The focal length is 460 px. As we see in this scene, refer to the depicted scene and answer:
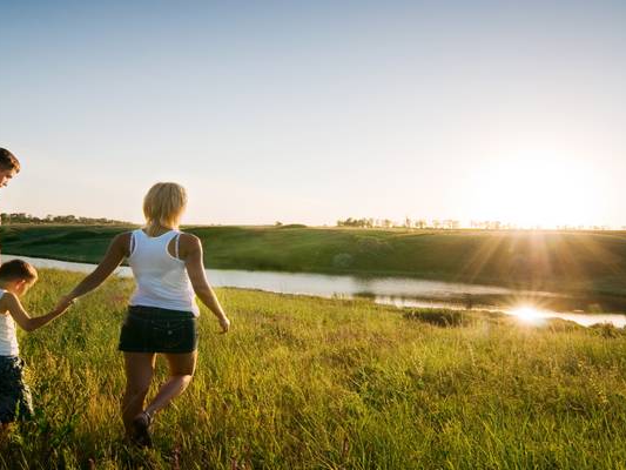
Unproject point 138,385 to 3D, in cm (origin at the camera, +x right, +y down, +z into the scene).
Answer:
(-139, 120, 377)

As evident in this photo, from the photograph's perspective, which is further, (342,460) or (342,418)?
(342,418)

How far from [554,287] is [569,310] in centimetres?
1534

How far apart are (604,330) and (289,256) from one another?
59.2 meters

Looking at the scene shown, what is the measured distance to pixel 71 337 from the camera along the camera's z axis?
7.25 meters

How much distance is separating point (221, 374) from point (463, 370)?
2.96 metres

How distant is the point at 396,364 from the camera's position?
594 cm

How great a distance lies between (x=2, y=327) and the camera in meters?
3.79

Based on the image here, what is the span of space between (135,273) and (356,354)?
405cm

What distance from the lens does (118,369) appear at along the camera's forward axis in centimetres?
556

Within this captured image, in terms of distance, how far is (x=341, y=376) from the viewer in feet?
18.2

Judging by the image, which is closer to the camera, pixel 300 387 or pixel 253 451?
pixel 253 451

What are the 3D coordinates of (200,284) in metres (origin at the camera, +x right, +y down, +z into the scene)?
(-0.90, 0.40, 3.77)

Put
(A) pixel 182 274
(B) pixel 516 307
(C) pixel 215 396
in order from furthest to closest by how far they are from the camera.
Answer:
(B) pixel 516 307 > (C) pixel 215 396 > (A) pixel 182 274

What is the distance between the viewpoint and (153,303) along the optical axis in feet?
12.1

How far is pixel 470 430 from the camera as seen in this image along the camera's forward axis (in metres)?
3.65

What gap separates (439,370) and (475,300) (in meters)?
33.9

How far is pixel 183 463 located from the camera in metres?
3.26

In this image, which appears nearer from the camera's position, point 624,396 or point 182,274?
point 182,274

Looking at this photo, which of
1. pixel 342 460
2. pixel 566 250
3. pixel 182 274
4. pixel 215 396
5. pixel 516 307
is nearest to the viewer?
pixel 342 460

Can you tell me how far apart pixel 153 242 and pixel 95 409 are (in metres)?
1.58

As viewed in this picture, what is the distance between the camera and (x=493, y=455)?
3.07 m

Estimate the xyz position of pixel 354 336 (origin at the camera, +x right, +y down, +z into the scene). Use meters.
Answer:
(0.79, 1.92, 8.67)
